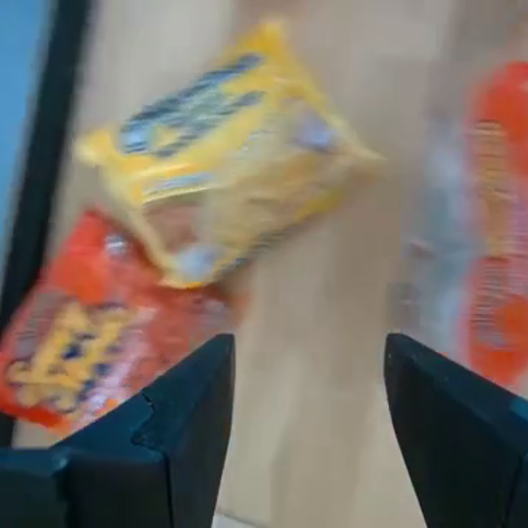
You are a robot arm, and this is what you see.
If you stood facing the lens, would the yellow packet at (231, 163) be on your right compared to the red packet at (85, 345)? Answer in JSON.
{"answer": "no"}
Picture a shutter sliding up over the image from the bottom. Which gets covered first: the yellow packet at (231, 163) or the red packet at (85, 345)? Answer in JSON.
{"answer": "the red packet"}
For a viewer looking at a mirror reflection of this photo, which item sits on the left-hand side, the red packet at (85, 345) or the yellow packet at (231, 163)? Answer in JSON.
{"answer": "the yellow packet"}
